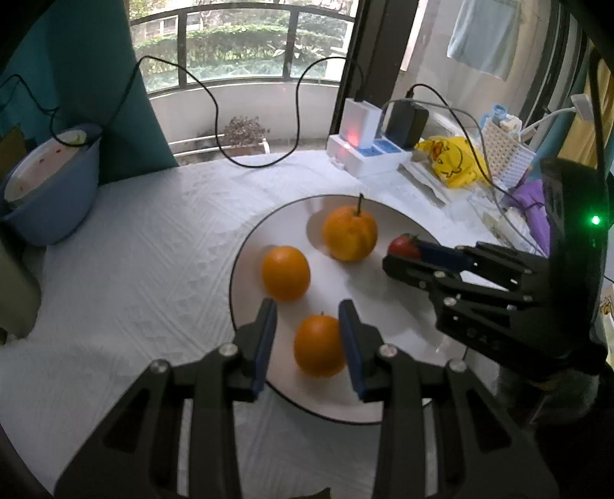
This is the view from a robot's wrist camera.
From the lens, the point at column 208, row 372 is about 0.064 m away.
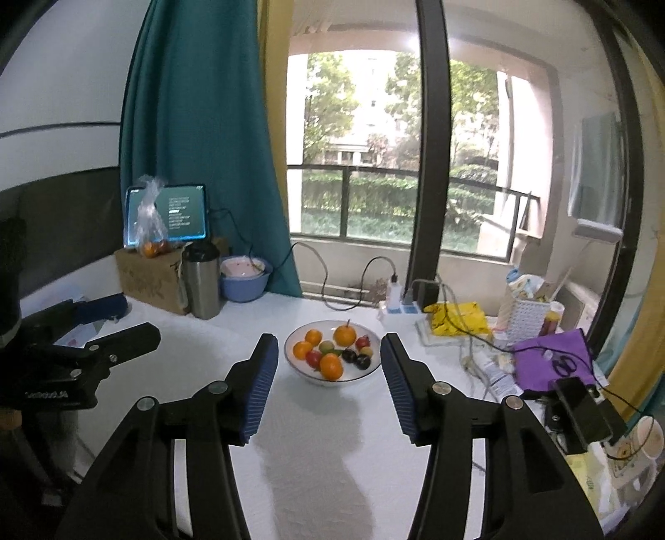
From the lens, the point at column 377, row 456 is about 0.259 m away.
